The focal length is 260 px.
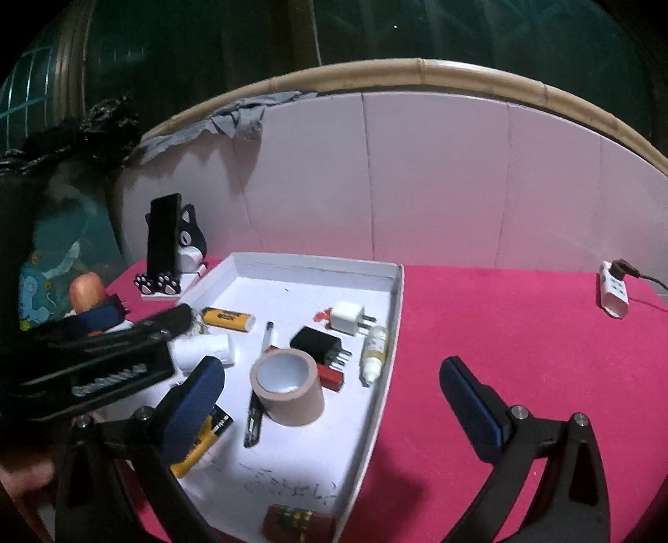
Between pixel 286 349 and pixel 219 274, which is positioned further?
pixel 219 274

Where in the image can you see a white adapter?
(613, 290)

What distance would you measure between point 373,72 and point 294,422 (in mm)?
409

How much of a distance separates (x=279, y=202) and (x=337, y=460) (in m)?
0.33

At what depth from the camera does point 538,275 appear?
0.993ft

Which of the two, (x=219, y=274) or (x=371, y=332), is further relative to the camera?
(x=219, y=274)

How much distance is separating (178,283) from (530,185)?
0.53m

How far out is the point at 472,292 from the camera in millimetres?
297

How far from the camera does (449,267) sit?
35.2 cm

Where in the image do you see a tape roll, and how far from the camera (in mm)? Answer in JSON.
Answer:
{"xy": [287, 386], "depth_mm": 170}

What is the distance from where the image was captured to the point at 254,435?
175 mm

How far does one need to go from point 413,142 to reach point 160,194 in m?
0.45

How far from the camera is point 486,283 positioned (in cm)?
30.7

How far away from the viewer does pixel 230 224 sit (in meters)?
0.40

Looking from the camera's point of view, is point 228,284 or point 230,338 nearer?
point 230,338

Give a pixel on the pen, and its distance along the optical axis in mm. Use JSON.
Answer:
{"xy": [254, 422], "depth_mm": 183}

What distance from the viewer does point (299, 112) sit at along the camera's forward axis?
285 mm

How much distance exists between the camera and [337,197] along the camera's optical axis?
34.2 cm

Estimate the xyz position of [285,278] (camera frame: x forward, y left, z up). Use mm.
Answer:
(356, 63, 5)

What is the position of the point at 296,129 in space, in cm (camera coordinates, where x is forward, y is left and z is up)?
(30.0, 4.6, 20.4)
